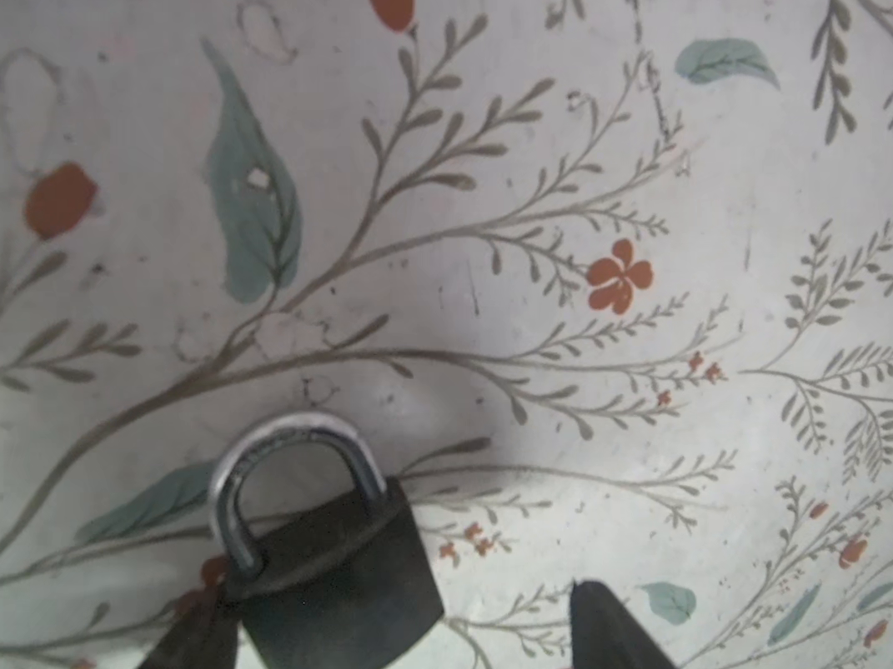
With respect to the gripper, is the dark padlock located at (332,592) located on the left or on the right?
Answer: I'm going with left.
